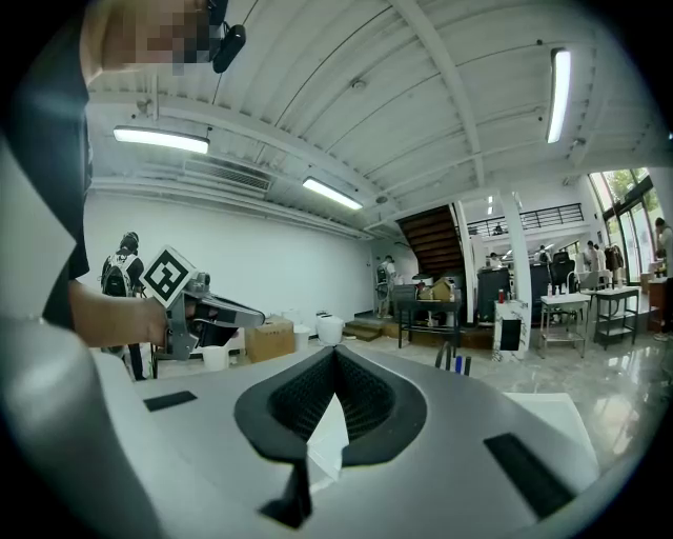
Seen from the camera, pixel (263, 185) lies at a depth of 232.2cm.
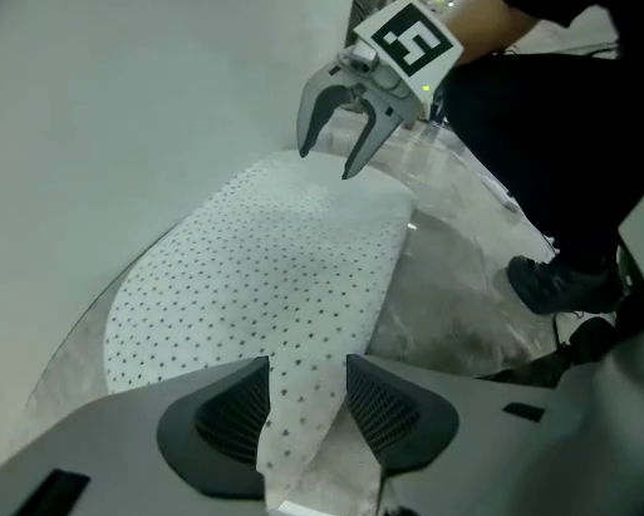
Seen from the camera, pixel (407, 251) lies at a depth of 30.1cm.
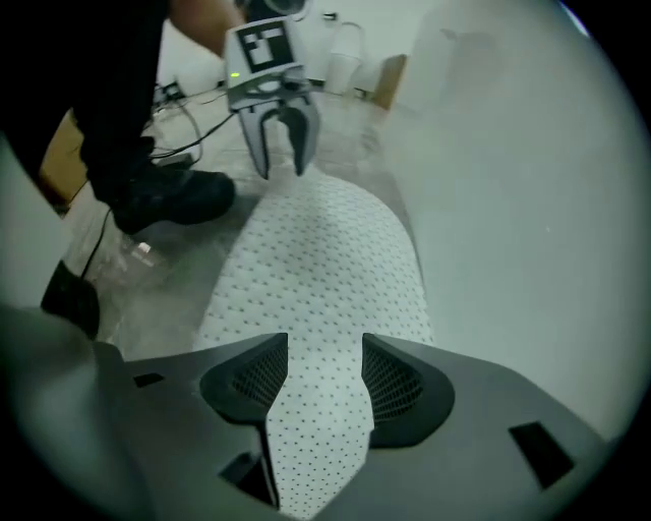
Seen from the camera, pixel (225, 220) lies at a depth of 25.5cm.
